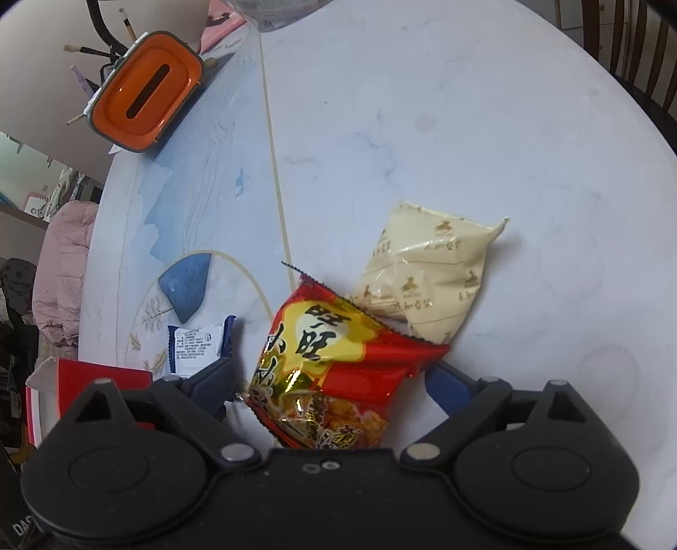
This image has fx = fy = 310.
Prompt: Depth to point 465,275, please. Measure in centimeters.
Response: It's about 14.6cm away.

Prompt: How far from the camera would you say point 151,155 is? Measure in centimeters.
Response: Roughly 43.4cm.

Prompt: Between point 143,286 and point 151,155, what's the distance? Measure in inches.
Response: It comes to 10.1in.

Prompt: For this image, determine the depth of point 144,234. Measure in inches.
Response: Depth: 14.2in.

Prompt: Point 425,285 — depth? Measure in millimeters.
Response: Point 425,285 sits about 148mm away.

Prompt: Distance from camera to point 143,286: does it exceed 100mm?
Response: yep

